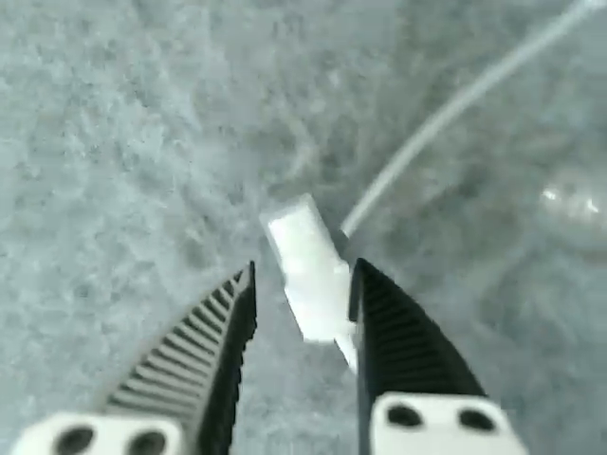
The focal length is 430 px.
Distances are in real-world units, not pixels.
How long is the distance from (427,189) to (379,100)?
32 mm

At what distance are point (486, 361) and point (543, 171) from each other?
6.7 cm

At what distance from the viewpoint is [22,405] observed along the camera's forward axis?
160 millimetres

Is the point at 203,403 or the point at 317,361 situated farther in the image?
the point at 317,361

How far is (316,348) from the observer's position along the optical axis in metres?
0.149

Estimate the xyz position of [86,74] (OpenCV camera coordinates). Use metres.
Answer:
(-0.066, -0.048, 0.131)

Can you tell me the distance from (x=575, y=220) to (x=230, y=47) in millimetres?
120

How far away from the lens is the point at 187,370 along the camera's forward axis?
9.0cm

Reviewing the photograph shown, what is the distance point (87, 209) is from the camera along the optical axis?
0.462 feet

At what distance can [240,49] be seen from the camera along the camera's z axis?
0.128 m

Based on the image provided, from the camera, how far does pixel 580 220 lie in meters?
0.137

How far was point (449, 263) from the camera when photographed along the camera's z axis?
142 mm

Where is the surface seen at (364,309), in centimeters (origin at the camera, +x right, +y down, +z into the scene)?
(1.6, 2.0, 10.8)

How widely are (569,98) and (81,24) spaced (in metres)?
0.148

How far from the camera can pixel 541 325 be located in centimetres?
14.6

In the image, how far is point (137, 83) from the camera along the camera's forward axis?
13.1 centimetres

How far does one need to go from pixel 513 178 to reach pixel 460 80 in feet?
0.115

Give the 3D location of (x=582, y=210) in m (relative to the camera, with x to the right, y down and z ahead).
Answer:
(0.089, -0.006, 0.137)

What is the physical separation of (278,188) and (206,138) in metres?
0.027
